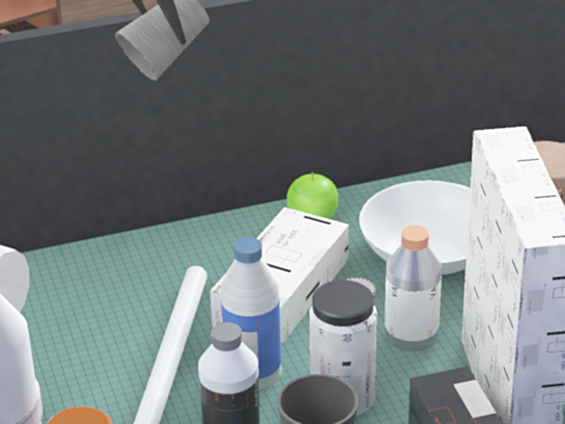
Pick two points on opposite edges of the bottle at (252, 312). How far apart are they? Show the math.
True span ≈ 6.1 cm
Opposite edges: (222, 314), (279, 311)
Span in the image = √((279 - 222)² + (314 - 311)²) = 57 px
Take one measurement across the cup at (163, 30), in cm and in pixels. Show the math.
True span ≈ 5.8 cm
Opposite edges: (146, 13), (183, 49)
Span in the image = √((183 - 146)² + (49 - 13)²) = 52 px
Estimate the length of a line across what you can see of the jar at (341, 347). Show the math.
True span ≈ 6.7 cm
Opposite edges: (310, 347), (375, 347)
Span in the image = 375 - 310 = 65 px
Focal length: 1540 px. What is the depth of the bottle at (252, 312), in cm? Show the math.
Depth = focal length × true span / span in the image = 1540 × 6.1 / 57 = 164.8 cm
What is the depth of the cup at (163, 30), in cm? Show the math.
Depth = focal length × true span / span in the image = 1540 × 5.8 / 52 = 171.8 cm
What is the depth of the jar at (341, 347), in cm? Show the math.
Depth = focal length × true span / span in the image = 1540 × 6.7 / 65 = 158.7 cm
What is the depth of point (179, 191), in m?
2.058
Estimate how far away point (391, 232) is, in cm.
189.0
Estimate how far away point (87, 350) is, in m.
1.733
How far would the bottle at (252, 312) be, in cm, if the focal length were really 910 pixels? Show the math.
Depth = focal length × true span / span in the image = 910 × 6.1 / 57 = 97.4 cm
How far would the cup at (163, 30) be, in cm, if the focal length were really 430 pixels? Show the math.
Depth = focal length × true span / span in the image = 430 × 5.8 / 52 = 48.0 cm
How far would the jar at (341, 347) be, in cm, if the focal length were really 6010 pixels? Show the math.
Depth = focal length × true span / span in the image = 6010 × 6.7 / 65 = 619.5 cm
